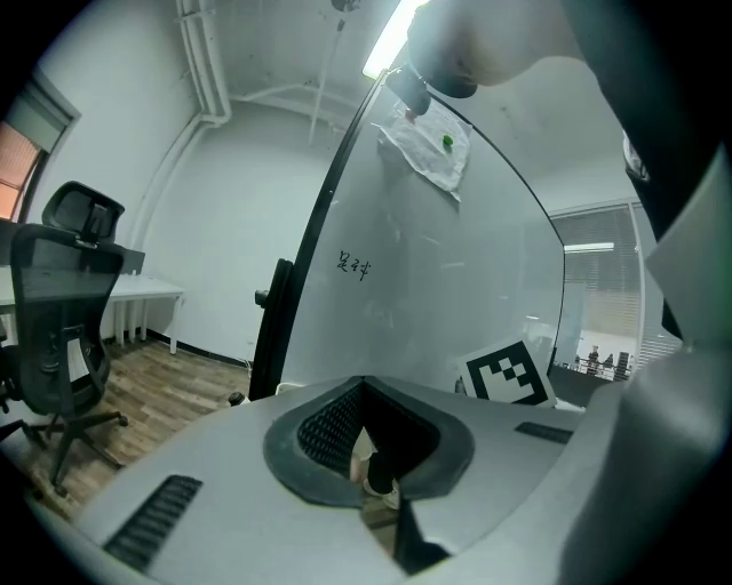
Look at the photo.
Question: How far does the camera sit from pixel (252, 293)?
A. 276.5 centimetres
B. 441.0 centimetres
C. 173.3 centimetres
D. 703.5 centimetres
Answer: C

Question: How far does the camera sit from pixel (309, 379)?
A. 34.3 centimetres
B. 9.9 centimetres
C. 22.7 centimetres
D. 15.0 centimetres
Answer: C

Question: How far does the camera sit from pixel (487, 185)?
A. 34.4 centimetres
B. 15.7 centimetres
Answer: A

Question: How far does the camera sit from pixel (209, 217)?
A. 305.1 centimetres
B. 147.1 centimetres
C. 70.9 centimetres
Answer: B

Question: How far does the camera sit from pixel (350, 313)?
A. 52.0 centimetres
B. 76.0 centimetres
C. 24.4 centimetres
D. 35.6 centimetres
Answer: C

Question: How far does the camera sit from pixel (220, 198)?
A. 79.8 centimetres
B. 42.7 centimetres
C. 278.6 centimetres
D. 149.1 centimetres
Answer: D

